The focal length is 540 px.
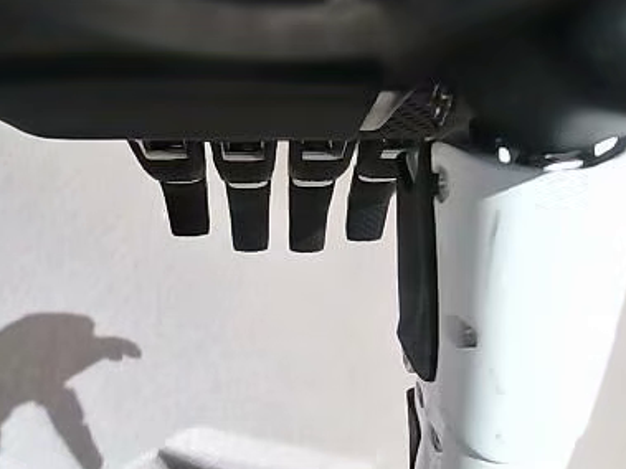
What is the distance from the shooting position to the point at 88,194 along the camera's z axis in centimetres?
59.7

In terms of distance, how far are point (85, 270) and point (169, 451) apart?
217 mm

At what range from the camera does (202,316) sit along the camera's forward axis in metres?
0.629

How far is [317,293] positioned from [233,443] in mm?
237

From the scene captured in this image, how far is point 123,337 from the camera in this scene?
0.564 metres

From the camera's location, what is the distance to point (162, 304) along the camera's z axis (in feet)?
1.980

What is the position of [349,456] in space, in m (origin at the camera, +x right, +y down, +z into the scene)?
(0.047, 0.294, 0.684)

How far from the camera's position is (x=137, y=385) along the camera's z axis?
0.557 m

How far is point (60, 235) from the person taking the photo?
563 millimetres

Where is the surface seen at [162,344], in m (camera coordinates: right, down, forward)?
(-0.171, 0.125, 0.589)

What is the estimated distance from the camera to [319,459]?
65.7 cm

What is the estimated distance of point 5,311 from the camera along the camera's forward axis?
50.6 cm

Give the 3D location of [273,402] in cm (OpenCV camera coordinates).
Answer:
(-5.0, 20.9, 64.6)

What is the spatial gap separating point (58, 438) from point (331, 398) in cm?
34.0

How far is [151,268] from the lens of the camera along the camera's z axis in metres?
0.612

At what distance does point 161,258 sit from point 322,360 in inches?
10.06

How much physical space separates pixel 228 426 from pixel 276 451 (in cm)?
7.1
